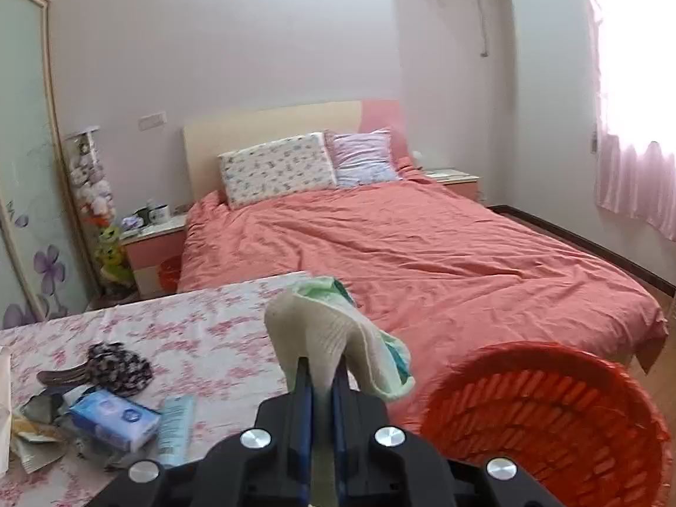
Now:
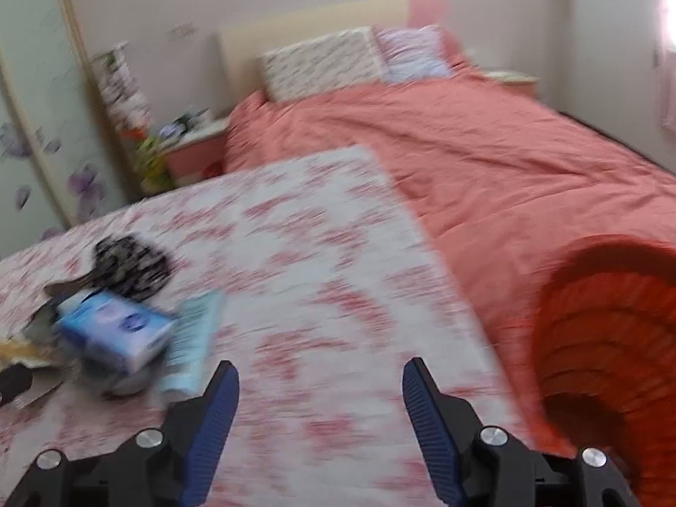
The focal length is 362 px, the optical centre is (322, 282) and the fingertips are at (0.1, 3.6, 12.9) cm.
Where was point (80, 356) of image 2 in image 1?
[88, 437]
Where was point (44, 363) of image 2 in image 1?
[47, 439]
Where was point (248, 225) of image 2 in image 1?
[212, 341]
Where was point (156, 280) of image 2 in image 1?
[140, 382]
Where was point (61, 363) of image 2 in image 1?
[62, 440]
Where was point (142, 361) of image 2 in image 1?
[139, 444]
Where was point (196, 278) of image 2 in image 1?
[171, 383]
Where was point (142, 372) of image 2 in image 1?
[138, 452]
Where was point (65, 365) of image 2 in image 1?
[67, 442]
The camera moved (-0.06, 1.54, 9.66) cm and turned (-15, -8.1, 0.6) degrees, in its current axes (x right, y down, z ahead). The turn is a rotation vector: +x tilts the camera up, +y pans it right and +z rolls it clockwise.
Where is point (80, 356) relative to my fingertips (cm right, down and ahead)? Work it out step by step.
Same point in image 1: (88, 437)
Lens distortion: too large to triangulate
Depth by eye: about 20.4 cm
Right of the camera: about -16.6 cm
Down from the camera: about 5.1 cm
Offset = (right, down, depth) - fingertips = (-16.6, 5.1, 20.4) - (0.1, 3.6, 12.9) = (-16.7, 1.5, 7.5) cm
Between the fingers? no
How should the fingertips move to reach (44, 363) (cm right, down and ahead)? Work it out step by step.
Same point in image 1: (47, 439)
Lens distortion: too large to triangulate
Depth by eye: about 22.6 cm
Right of the camera: about -22.8 cm
Down from the camera: about 6.7 cm
Offset = (right, down, depth) - fingertips = (-22.8, 6.7, 22.6) - (0.1, 3.6, 12.9) = (-22.9, 3.1, 9.7) cm
Between the fingers? no
